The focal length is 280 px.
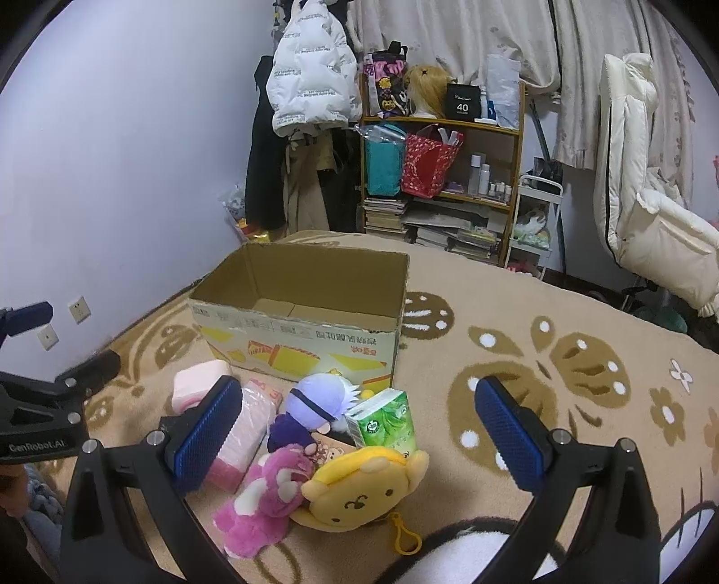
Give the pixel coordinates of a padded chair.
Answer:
(651,224)

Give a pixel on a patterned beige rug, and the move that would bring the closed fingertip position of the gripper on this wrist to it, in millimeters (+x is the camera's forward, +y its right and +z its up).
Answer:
(561, 382), offset (164, 277, -79)

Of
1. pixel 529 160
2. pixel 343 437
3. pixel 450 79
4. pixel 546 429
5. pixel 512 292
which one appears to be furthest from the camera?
pixel 529 160

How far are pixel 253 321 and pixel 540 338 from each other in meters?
0.407

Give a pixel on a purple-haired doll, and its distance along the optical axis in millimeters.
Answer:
(318, 404), 246 millimeters

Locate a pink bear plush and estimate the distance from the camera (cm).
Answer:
[265, 494], 17.4 cm

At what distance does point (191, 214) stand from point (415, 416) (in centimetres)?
127.4

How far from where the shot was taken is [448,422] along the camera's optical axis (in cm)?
27.5

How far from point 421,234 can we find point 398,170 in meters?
0.318

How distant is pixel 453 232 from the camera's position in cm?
118.4

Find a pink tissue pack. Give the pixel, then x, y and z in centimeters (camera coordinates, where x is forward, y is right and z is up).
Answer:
[243, 440], at (24.2, -12.0, -14.8)

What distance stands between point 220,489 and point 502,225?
1297 mm

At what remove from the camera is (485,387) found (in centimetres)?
9.6

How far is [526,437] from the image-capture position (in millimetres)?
63

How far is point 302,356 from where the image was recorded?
288mm

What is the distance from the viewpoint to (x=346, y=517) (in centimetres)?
16.3

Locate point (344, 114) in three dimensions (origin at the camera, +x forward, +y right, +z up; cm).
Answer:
(87.2, -5.3, 68.6)

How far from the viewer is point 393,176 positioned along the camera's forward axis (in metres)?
1.095

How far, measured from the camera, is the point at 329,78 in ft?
2.546

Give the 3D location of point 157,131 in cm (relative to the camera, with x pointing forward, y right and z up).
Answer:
(77.4, -84.8, 70.0)

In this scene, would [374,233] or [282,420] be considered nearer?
[282,420]

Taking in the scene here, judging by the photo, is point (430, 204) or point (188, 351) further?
point (430, 204)

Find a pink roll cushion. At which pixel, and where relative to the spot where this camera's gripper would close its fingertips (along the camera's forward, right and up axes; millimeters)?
(197, 382), offset (133, -182, -58)
